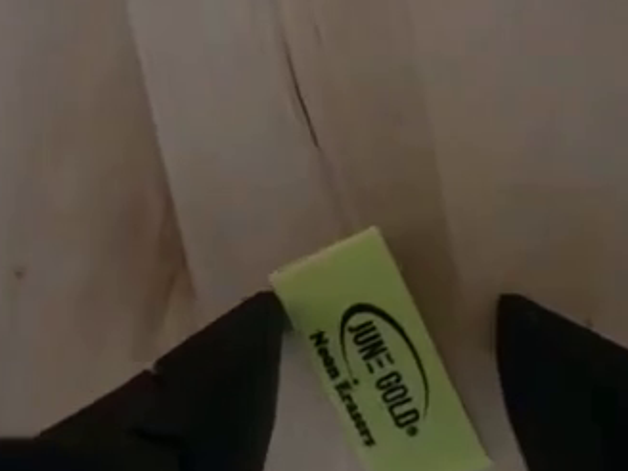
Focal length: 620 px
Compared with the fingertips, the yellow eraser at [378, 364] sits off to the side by 0.4 cm to the left.
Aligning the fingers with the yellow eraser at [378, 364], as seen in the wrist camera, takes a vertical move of 0.4 cm down.
